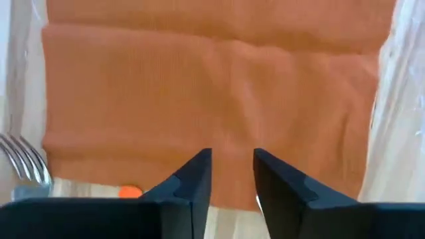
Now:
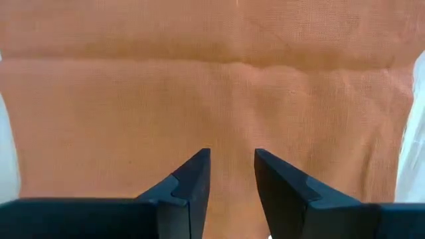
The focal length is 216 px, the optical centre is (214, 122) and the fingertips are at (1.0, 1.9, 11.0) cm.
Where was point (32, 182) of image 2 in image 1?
[55, 132]
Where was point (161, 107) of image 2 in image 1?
[173, 77]
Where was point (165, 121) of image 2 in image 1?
[176, 89]
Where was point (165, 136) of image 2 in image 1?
[175, 103]
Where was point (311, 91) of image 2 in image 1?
[297, 70]
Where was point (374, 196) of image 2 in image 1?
[349, 168]
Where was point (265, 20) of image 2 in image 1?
[261, 2]
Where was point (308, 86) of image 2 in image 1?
[294, 66]
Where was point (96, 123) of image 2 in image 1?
[119, 86]
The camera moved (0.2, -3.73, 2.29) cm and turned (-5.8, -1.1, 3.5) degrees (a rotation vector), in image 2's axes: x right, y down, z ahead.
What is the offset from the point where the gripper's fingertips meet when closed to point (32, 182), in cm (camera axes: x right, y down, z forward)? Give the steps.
Match in image 1: (55, 132)
Lens distortion: small
Without the rotation = (55, 132) rotated by (5.8, 1.1, -3.5) degrees = (62, 120)
Parallax in y = 120 − 182 = -62 px
Pixels from centre = 120 − 122 = -2 px
Depth = (focal length × move down − pixels from centre × move ahead) / parallax = (216 × (-3.73) − (-2) × 2.29) / (-62) = (-805.68 − (-4.58)) / (-62) = -801.1 / (-62) = 12.9 cm
Right of the camera ≈ -11.0 cm
Down from the camera ≈ 3.7 cm
From the fingertips = (right, down, depth) − fingertips = (-11.0, 3.7, 12.9) − (1.0, 1.9, 11.0) = (-12.0, 1.8, 1.9) cm
Between the fingers? no
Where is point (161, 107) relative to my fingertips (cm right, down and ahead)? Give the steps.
Match in image 1: (173, 77)
Lens distortion: small
Without the rotation = (173, 77) rotated by (5.8, 1.1, -3.5) degrees = (173, 56)
Parallax in y = 56 − 107 = -51 px
Pixels from centre = 56 − 122 = -66 px
Depth = (focal length × move down − pixels from centre × move ahead) / parallax = (216 × (-3.73) − (-66) × 2.29) / (-51) = (-805.68 − (-151.14)) / (-51) = -654.54 / (-51) = 12.8 cm
Right of the camera = (x − centre x) × depth / focal length = (161 − 214) × 12.8 / 216 = -3.1 cm
Down from the camera = (y − centre y) × depth / focal length = (107 − 122) × 12.8 / 216 = -0.9 cm
From the fingertips = (right, down, depth) − fingertips = (-3.1, -0.9, 12.8) − (1.0, 1.9, 11.0) = (-4.1, -2.8, 1.8) cm
Between the fingers? no
